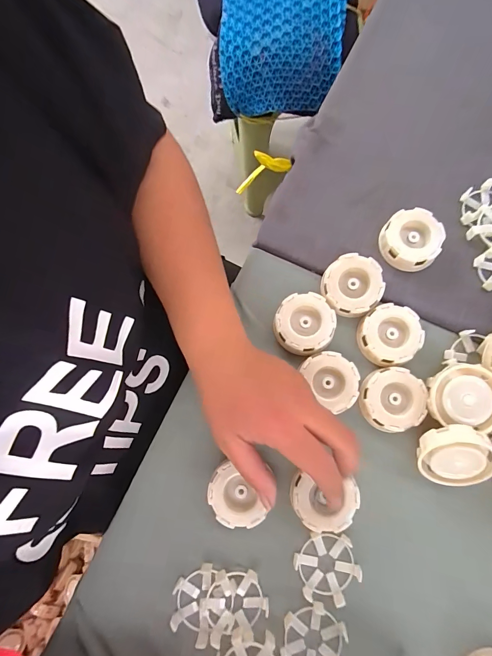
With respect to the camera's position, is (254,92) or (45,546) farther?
(254,92)

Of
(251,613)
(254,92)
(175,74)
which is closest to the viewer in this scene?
(251,613)

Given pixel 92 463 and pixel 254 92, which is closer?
pixel 92 463

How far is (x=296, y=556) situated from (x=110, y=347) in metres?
0.250

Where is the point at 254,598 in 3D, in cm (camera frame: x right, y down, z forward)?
(0.9, 25.1, 27.8)

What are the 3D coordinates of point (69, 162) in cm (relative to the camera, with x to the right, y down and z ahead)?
(-10.4, -9.7, 21.2)

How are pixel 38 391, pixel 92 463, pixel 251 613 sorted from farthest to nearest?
pixel 251 613
pixel 92 463
pixel 38 391

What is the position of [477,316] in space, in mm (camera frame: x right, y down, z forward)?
(238, -10, 308)

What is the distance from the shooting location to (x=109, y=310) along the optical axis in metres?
0.240

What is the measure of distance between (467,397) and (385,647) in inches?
9.14

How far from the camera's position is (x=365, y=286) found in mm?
322

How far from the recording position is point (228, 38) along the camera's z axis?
0.675 m

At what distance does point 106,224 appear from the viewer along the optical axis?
0.809ft

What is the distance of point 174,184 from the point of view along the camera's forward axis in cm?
30.2

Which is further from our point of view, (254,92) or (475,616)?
(254,92)

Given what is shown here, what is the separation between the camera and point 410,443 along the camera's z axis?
29.7 centimetres

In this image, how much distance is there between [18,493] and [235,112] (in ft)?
2.621

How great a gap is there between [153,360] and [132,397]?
1.65 inches

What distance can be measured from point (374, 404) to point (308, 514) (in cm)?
11.8

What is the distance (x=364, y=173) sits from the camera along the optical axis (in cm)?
37.4

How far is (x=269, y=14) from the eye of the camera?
0.657m

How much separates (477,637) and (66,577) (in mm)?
919

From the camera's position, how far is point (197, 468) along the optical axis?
32.1 centimetres
